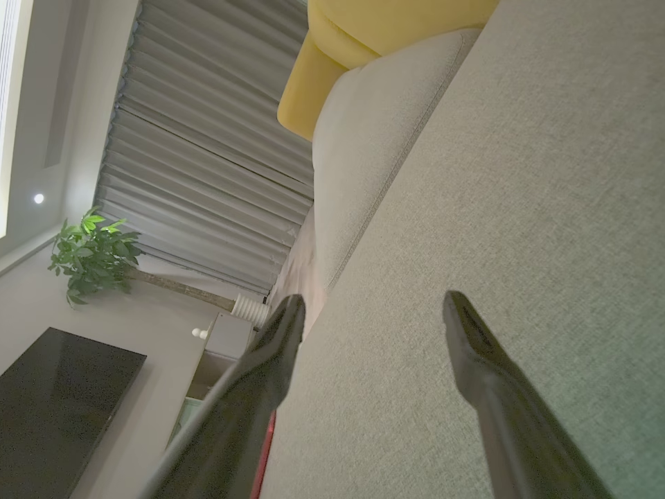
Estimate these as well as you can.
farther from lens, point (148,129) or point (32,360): Point (148,129).
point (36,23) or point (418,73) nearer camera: Point (418,73).
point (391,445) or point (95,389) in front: Point (391,445).
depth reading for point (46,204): 356 cm.
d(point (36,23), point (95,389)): 268 cm.
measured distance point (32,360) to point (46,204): 174 cm.
